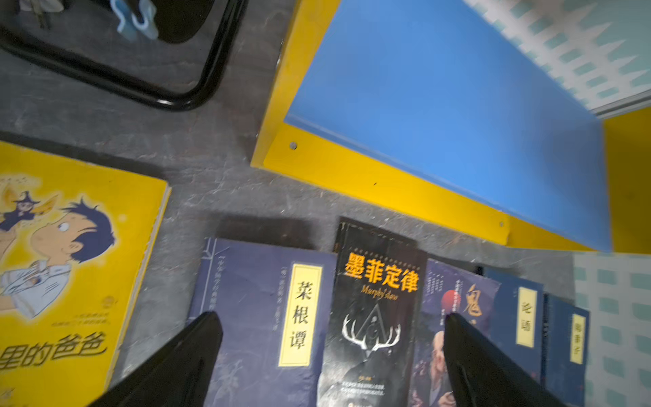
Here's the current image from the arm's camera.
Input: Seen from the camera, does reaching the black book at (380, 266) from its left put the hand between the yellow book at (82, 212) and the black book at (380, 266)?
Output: yes
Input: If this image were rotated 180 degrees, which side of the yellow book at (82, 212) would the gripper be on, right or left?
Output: left
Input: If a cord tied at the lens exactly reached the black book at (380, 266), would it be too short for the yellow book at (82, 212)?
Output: no
